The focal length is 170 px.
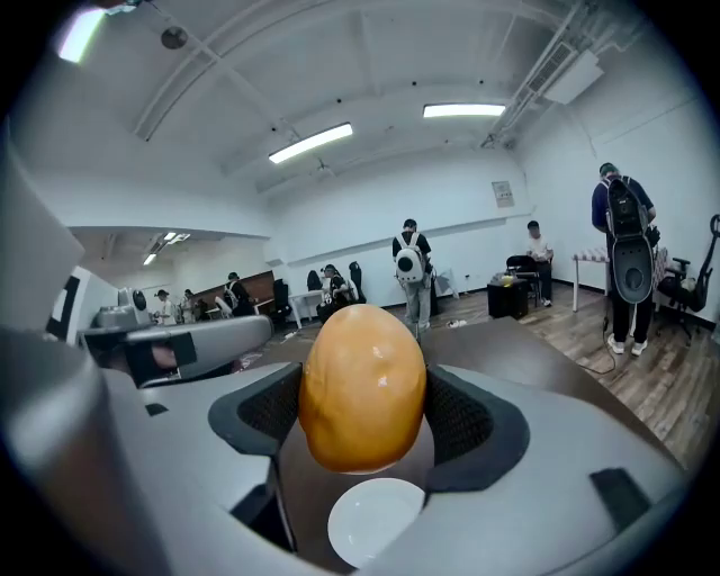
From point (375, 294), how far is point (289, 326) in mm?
2217

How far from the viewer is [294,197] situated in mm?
3819

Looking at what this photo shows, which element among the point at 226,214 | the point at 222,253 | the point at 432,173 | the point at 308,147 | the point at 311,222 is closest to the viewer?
the point at 308,147

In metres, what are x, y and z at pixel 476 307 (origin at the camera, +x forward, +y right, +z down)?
(2.693, 2.048, 0.431)

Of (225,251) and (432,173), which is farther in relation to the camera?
(225,251)

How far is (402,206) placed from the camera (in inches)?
134.33

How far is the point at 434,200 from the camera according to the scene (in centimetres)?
324.9

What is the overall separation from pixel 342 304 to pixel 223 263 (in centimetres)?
449.8

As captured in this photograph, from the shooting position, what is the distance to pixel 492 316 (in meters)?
2.216

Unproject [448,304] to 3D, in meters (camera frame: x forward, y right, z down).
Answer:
(3.218, 1.756, 0.421)

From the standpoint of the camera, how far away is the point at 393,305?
12.682 ft

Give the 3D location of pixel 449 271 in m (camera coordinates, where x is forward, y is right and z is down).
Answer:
(2.594, 1.433, -0.191)

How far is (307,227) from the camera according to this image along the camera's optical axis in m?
3.892

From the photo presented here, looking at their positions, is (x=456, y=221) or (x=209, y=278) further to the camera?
(x=209, y=278)

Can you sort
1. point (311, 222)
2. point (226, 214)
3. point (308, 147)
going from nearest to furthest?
point (308, 147) → point (226, 214) → point (311, 222)

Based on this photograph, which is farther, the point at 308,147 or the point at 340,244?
the point at 340,244

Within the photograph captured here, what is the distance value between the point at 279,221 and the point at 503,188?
537.0 cm

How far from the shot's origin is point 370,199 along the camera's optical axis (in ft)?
11.533

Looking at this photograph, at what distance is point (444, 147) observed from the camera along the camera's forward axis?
116.19 inches

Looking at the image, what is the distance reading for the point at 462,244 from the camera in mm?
3319

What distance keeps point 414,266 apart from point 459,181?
2607mm

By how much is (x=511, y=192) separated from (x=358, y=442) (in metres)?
4.791

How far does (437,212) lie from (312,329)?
3.639m
